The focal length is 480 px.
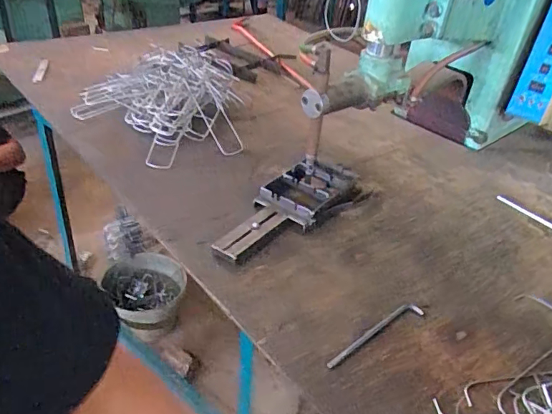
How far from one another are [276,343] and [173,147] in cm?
65.8

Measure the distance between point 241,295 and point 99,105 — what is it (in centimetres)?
80.1

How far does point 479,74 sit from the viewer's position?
4.068 feet

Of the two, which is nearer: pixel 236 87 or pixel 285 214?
pixel 285 214

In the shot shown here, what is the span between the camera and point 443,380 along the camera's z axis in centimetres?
71.0

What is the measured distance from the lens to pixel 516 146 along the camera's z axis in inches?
52.18

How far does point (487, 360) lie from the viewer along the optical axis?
2.439ft

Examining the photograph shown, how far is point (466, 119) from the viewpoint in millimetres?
1306

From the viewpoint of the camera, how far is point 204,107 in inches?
52.58

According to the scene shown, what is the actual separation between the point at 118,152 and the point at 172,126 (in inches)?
6.06

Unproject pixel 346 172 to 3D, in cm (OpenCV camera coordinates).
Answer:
(16.8, -8.1, 113.4)

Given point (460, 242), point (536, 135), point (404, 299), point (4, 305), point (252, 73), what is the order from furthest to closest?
point (252, 73) → point (536, 135) → point (460, 242) → point (404, 299) → point (4, 305)

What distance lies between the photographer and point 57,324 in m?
0.348

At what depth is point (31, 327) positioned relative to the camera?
342 mm

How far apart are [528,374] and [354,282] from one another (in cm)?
30.9

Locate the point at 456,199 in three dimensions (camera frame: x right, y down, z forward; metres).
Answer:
(0.419, -0.018, 1.106)

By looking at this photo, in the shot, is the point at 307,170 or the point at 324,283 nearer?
the point at 324,283

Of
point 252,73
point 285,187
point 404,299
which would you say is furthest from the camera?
point 252,73

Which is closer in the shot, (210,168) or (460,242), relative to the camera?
(460,242)

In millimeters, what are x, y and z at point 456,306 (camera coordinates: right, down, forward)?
(318, 176, 839)

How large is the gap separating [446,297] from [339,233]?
0.802 feet

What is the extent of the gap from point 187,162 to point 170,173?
6.1 cm

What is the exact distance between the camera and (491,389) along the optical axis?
2.280 ft
